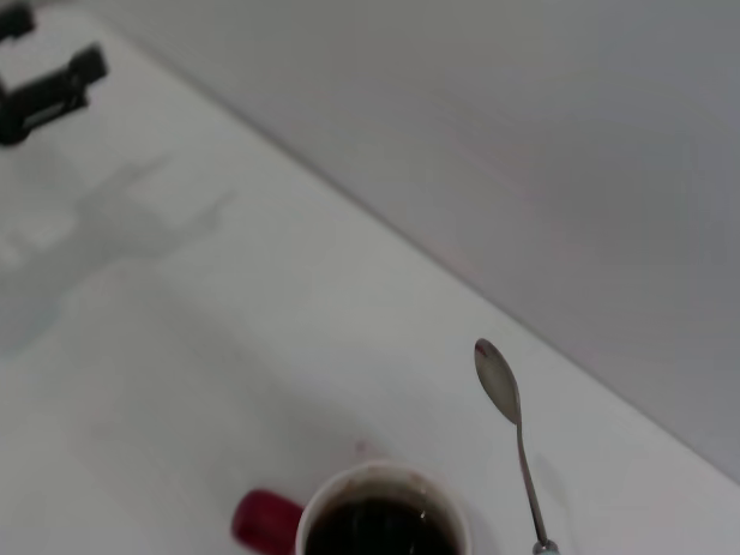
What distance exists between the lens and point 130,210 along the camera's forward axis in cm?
55.6

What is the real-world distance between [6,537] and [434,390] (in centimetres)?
25.7

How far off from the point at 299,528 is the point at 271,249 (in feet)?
0.84

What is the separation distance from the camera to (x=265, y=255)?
1.756 feet

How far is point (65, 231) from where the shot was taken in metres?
0.54

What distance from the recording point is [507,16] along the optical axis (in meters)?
0.35

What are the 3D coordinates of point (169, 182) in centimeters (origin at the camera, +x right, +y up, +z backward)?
(-15.8, 7.5, -57.8)

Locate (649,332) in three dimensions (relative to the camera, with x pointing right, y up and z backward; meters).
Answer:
(0.161, -0.032, -0.419)

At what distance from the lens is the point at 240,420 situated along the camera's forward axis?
1.465 ft

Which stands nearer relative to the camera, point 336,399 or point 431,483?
point 431,483

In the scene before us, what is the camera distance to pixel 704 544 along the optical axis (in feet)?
1.36

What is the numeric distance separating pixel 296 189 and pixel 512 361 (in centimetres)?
22.2

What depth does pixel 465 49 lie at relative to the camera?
15.01 inches

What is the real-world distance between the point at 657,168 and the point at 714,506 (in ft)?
0.71

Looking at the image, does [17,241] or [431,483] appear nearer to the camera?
[431,483]

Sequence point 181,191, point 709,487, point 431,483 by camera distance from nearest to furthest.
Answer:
point 431,483, point 709,487, point 181,191

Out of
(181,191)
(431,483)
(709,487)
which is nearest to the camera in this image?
(431,483)

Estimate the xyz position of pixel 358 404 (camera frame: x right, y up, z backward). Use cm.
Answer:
(-0.8, -8.1, -45.9)

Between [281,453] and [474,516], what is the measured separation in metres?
0.12

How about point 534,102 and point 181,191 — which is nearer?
point 534,102

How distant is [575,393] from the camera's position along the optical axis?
474 millimetres

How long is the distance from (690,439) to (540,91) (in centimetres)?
24.1

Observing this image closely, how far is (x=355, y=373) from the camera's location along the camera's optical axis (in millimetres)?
474
